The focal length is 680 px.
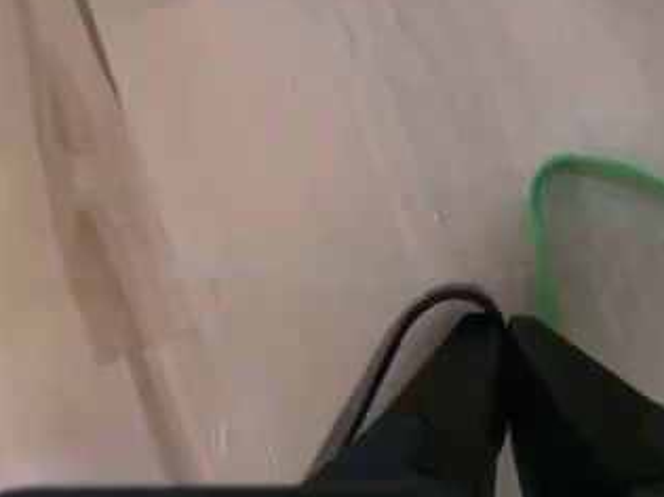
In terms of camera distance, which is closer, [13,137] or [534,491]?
[534,491]

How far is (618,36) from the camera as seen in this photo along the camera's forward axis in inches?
4.44

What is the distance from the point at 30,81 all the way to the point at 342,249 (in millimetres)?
76

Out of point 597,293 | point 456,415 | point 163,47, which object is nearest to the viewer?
point 456,415

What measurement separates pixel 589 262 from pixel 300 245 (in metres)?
0.053

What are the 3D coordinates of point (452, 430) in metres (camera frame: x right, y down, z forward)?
(0.012, 0.018, 0.068)

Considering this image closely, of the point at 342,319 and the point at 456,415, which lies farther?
the point at 342,319

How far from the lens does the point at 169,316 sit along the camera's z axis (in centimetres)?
14.0

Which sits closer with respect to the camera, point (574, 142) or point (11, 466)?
point (574, 142)

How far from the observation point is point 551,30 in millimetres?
117

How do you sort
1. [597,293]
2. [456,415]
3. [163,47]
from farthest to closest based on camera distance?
1. [163,47]
2. [597,293]
3. [456,415]

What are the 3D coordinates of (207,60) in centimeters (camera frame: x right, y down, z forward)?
(-2.4, -3.7, 13.8)

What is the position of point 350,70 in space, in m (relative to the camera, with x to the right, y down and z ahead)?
(0.004, -0.034, 0.129)

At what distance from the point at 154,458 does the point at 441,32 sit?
9.9 cm

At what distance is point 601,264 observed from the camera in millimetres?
113

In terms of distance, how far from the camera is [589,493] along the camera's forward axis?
63 millimetres

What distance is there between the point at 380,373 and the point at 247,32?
0.231ft

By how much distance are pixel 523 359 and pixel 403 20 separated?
70mm

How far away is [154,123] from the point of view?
142 mm

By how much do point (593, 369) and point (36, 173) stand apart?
0.391 ft

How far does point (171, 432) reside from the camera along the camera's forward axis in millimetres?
140

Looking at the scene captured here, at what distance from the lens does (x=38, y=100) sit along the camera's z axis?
0.494 ft

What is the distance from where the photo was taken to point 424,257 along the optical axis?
0.406 ft
